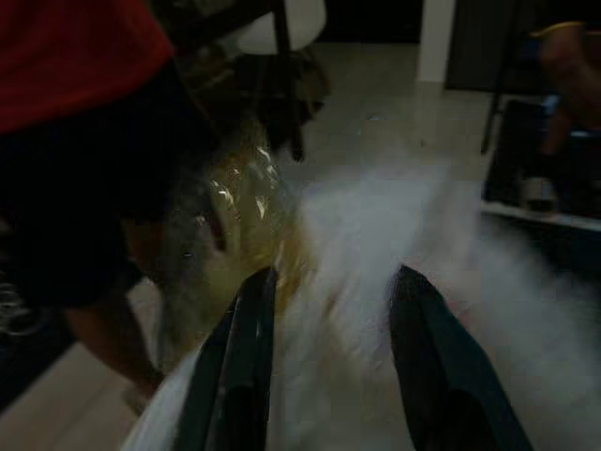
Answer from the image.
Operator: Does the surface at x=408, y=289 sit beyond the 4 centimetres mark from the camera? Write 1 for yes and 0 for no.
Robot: 1
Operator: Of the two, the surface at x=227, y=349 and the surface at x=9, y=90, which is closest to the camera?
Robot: surface at x=227, y=349
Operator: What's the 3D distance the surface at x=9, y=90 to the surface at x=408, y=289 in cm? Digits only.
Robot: 52.5
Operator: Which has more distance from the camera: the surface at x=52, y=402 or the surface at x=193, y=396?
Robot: surface at x=52, y=402
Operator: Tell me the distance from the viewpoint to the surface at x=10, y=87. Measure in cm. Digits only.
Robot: 43.5
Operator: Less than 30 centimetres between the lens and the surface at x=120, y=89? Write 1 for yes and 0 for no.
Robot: 0
